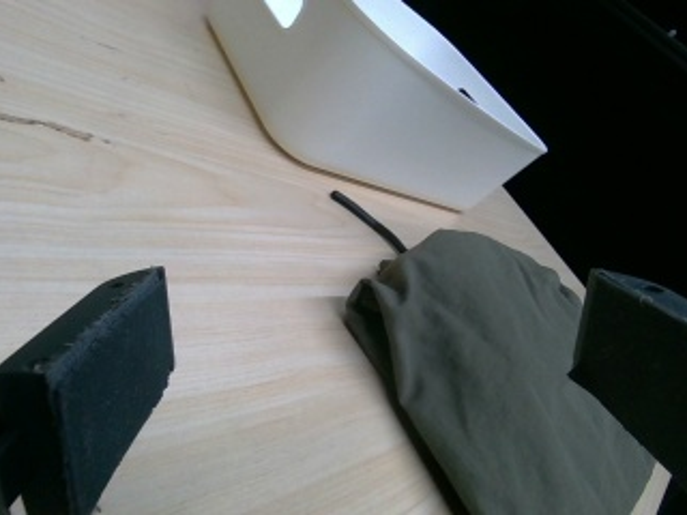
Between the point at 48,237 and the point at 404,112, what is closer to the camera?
the point at 48,237

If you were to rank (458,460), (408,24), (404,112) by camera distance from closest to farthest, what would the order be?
(458,460)
(404,112)
(408,24)

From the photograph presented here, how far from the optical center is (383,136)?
0.30 meters

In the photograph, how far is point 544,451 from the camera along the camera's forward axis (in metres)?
0.21

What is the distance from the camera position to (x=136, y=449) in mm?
127

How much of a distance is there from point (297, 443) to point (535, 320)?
166mm

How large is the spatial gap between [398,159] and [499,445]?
7.95 inches

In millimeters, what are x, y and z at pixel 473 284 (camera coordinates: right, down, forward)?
(69, 14, 250)

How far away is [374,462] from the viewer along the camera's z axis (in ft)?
0.60

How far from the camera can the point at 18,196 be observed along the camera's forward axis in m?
0.15

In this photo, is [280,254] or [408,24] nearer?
[280,254]

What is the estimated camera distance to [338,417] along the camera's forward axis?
0.607ft

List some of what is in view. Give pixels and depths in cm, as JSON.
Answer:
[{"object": "cloth", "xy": [488, 355], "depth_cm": 22.3}]

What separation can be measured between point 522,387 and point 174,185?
7.37 inches

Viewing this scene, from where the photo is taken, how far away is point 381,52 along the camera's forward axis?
249 millimetres

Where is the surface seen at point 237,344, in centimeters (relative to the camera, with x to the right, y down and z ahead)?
(-4.0, 3.3, 17.5)

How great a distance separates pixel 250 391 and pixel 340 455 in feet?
0.14

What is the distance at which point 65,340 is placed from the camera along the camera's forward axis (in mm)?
60
